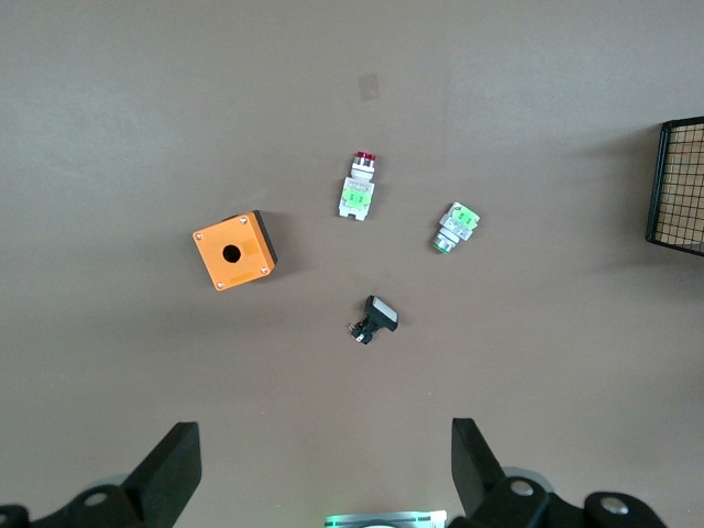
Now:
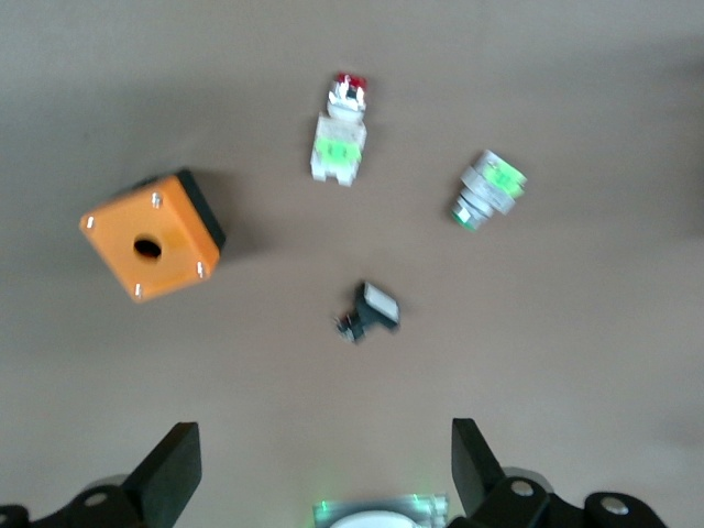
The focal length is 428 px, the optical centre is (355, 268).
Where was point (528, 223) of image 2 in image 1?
[488, 254]
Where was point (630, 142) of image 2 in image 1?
[551, 199]
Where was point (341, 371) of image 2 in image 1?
[354, 373]
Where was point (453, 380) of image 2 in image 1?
[443, 386]
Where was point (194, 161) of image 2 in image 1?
[262, 205]
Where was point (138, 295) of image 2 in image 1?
[219, 286]
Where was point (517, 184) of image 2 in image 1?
[475, 222]
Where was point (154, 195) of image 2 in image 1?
[241, 218]
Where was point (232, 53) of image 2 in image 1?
[295, 140]
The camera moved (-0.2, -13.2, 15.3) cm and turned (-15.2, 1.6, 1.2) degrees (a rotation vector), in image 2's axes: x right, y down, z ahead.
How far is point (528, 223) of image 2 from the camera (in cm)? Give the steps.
In image 1: (488, 254)
Lens distortion: small
With the camera's turn undone = (488, 254) rotated by (15.2, -1.6, -1.2) degrees = (479, 134)
Parallax in y = 134 - 223 = -89 px
Pixels from centre = 134 - 268 = -134 px
Depth = (focal length * move down - pixels from centre * move ahead) / parallax = (428 * (-13.2) - (-134) * 15.3) / (-89) = (-5649.6 - (-2050.2)) / (-89) = -3599.4 / (-89) = 40.4 cm
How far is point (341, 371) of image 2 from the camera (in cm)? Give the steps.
In image 1: (354, 373)
Lens distortion: small
With the camera's turn undone = (354, 373) rotated by (15.2, -1.6, -1.2) degrees = (343, 258)
Parallax in y = 258 - 371 = -113 px
Pixels from centre = 258 - 268 = -10 px
Depth = (focal length * move down - pixels from centre * move ahead) / parallax = (428 * (-13.2) - (-10) * 15.3) / (-113) = (-5649.6 - (-153)) / (-113) = -5496.6 / (-113) = 48.6 cm
